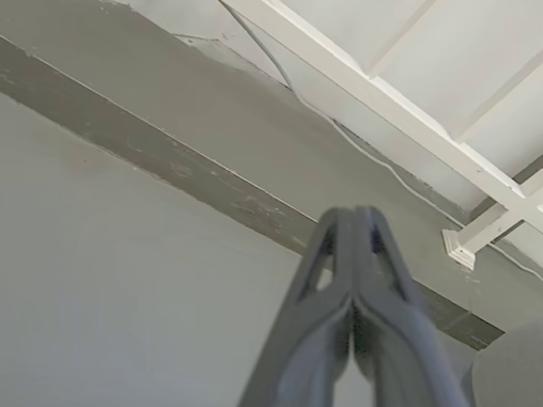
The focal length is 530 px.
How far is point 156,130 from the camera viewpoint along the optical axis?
0.72m

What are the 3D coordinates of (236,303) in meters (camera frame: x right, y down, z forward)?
(-0.045, 0.134, 0.710)

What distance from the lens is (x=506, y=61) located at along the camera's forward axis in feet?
3.21

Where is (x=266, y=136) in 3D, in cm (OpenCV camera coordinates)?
(-0.7, -11.1, 86.2)

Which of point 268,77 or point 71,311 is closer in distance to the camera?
point 71,311

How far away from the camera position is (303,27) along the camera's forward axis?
740 mm

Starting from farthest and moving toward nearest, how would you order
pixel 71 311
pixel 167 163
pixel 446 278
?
pixel 446 278, pixel 167 163, pixel 71 311

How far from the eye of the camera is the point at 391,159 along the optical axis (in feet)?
3.66

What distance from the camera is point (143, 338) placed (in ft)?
1.98

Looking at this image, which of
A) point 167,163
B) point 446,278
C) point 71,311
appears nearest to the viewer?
point 71,311

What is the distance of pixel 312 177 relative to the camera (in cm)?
86.5

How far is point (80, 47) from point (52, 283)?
0.33m

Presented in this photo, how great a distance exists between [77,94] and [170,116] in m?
0.12

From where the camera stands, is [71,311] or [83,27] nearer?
[71,311]

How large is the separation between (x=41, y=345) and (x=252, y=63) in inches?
25.83

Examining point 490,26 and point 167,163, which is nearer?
point 167,163

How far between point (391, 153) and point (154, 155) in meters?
0.56

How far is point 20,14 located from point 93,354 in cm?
44.7

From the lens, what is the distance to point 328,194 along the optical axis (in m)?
0.86

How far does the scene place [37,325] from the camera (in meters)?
0.55

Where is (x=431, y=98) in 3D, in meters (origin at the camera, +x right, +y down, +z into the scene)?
(0.330, -0.218, 1.047)

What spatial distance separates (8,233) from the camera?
59.2cm

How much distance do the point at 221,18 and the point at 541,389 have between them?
0.82 metres
